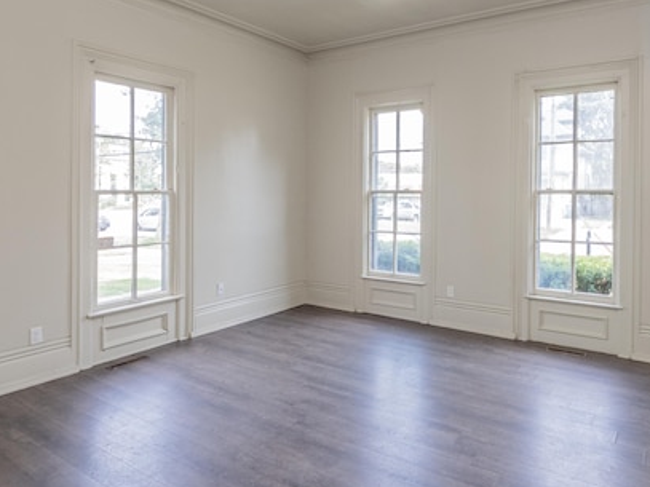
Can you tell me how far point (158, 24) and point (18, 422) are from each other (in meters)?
3.27

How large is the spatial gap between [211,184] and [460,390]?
308cm

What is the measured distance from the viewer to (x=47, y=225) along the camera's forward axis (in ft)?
12.9

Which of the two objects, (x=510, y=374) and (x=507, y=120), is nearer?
(x=510, y=374)

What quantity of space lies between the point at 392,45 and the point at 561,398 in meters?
3.92

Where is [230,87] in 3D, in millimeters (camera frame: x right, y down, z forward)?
(-916, -1562, 5268)

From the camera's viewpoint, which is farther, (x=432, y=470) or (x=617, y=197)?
(x=617, y=197)

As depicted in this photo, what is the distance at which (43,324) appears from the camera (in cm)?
395

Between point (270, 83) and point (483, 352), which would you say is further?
point (270, 83)

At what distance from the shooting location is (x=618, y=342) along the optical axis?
4.05 meters

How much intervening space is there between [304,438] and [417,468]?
0.68m

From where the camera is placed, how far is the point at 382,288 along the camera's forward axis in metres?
5.63

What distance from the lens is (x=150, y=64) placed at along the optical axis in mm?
4540

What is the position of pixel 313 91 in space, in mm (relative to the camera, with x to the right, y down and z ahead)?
(-107, -1794, 6125)

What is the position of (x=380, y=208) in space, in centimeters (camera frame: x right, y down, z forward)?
(65, -39, 570)

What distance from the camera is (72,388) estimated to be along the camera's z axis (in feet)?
12.3

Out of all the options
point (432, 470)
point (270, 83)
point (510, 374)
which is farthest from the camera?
point (270, 83)

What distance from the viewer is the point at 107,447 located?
284cm

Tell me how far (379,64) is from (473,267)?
243 cm

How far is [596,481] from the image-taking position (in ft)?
7.42

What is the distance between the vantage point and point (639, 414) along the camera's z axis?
2.94 metres

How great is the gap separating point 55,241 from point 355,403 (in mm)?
2506

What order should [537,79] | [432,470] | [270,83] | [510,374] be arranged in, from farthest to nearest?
[270,83] → [537,79] → [510,374] → [432,470]
